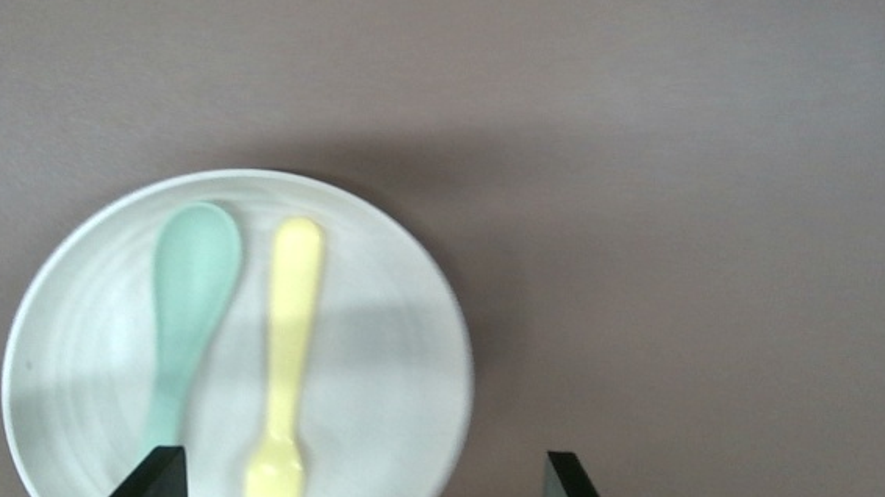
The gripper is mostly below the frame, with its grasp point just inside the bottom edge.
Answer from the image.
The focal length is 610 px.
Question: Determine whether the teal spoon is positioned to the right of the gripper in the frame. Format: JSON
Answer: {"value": false}

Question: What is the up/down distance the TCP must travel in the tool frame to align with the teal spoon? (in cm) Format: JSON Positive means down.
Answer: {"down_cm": -5.6}

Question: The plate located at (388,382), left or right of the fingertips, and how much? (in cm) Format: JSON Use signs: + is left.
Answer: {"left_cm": -0.2}

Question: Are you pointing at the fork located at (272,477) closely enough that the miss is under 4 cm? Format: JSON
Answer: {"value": false}

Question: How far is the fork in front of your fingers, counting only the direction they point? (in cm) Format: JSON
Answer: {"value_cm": 11.9}

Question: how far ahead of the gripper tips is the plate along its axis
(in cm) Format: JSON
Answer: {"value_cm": 13.6}

